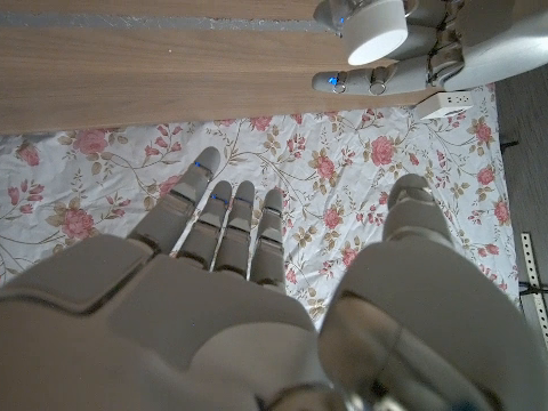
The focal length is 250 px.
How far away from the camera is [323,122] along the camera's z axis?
0.697 m

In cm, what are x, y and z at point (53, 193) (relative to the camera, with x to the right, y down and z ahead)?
(-41.8, -2.1, 44.9)

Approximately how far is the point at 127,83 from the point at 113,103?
0.198 ft

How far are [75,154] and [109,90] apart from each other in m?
0.173

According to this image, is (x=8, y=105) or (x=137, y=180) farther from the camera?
(x=137, y=180)

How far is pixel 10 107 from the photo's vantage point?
1.178 ft

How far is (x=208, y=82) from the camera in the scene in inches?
17.14

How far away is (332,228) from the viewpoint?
669 mm

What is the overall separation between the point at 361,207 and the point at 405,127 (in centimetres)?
29.2

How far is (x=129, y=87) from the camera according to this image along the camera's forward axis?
15.39 inches

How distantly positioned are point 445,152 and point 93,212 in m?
0.996

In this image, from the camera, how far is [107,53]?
0.319 m

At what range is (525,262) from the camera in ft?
6.267

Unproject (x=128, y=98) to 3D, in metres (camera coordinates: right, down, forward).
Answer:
(-0.248, -0.167, 0.417)

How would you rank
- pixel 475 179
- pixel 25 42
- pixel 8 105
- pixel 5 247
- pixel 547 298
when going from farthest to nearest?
pixel 547 298 → pixel 475 179 → pixel 5 247 → pixel 8 105 → pixel 25 42

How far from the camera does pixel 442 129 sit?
86.8cm

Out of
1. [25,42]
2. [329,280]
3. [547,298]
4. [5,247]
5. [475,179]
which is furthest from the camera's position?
[547,298]

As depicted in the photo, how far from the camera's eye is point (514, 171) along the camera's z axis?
1927mm

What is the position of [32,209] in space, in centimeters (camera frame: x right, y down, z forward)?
(-44.4, 0.7, 43.2)

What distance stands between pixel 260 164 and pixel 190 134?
0.572 feet

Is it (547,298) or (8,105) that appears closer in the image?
(8,105)

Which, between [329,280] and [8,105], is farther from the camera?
[329,280]

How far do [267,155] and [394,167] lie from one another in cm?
39.6
